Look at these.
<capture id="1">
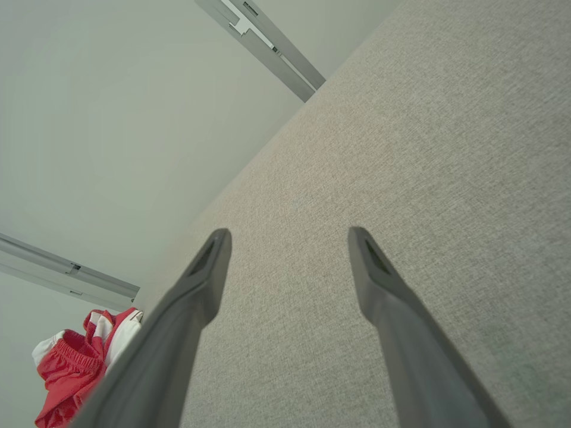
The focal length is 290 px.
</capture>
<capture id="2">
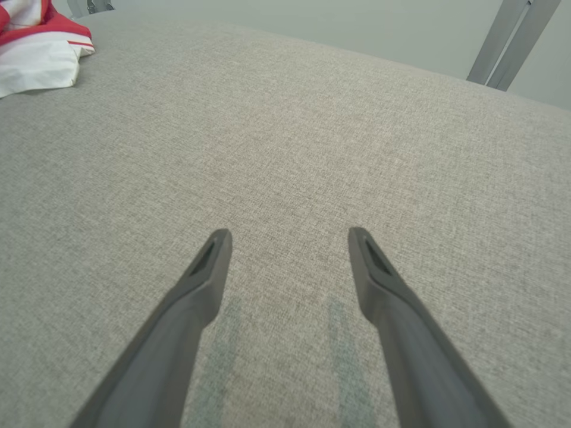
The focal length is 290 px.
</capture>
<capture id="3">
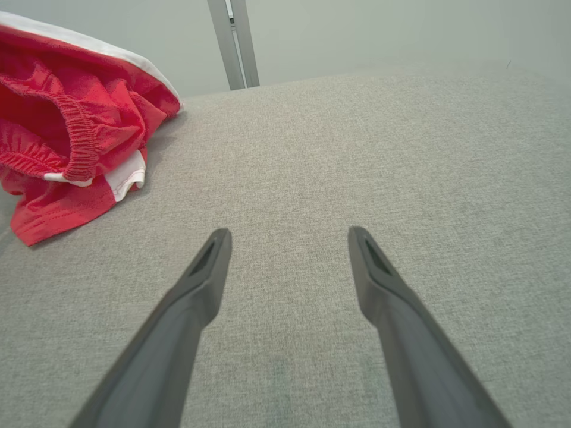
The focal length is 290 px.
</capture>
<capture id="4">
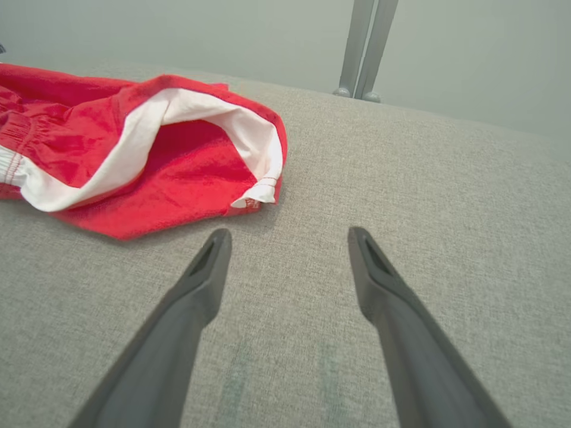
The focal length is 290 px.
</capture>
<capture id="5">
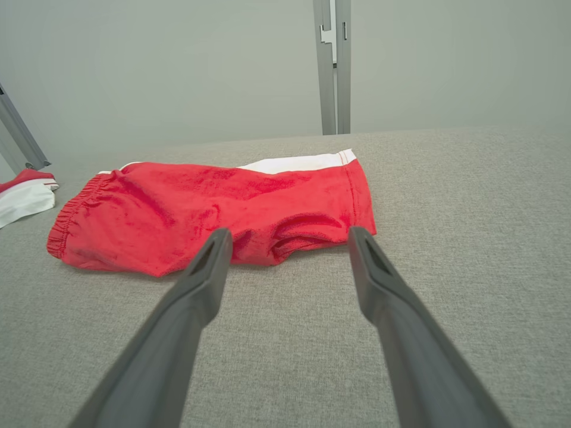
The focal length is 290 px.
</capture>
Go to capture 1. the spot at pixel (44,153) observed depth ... 79 cm
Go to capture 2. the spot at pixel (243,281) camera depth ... 15 cm
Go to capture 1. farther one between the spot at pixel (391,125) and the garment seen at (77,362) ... The garment seen at (77,362)
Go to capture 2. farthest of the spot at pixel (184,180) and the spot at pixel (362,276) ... The spot at pixel (184,180)
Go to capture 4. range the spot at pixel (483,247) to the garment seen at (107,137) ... 31 cm
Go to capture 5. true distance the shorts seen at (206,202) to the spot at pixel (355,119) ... 59 cm
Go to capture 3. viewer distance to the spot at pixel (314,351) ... 16 cm
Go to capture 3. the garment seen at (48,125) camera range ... 24 cm
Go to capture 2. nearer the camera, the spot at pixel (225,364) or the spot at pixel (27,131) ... The spot at pixel (225,364)
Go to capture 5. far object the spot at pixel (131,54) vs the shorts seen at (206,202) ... The spot at pixel (131,54)
